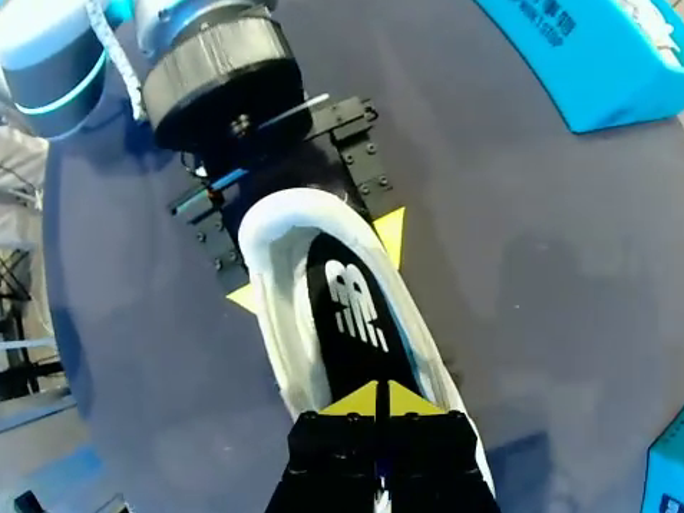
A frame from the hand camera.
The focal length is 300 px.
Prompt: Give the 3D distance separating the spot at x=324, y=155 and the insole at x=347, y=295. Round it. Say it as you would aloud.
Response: Five inches

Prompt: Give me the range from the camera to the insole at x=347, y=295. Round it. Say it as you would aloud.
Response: Seven inches

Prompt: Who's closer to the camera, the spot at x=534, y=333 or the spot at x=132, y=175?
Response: The spot at x=534, y=333

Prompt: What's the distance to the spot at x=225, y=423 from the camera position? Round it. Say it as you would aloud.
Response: Eight inches

